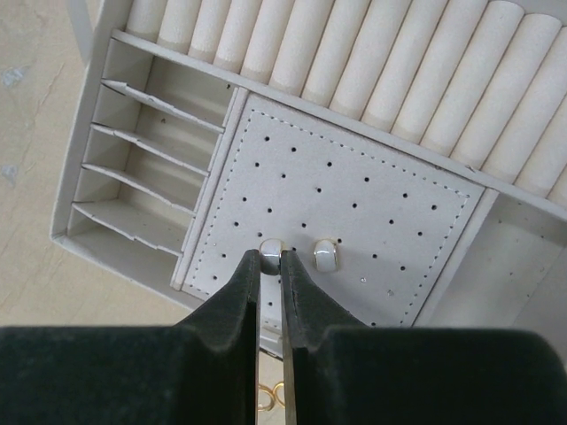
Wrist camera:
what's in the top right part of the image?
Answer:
a row of padded white rolls
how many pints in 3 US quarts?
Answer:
6 pints
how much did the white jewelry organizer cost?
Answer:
can't tell from the photo
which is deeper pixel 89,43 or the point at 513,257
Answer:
The point at 513,257.
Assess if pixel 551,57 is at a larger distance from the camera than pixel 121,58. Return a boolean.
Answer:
False
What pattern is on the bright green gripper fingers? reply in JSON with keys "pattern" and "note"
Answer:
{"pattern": null, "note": "the gripper fingers are black, not bright green"}
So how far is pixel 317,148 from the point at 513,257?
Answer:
Roughly 10.8 centimetres.
